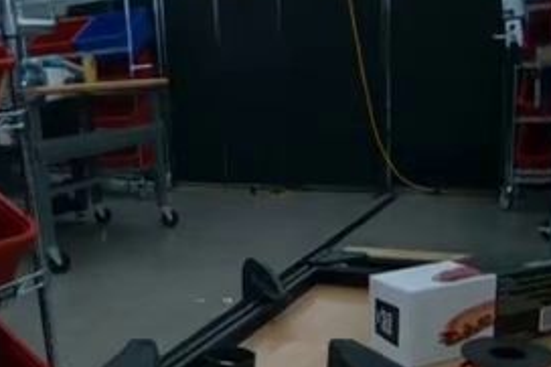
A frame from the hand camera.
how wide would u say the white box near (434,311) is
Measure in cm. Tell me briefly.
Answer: About 10.7 cm across.
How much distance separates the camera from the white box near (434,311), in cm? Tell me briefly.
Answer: Somewhere near 55.7 cm.
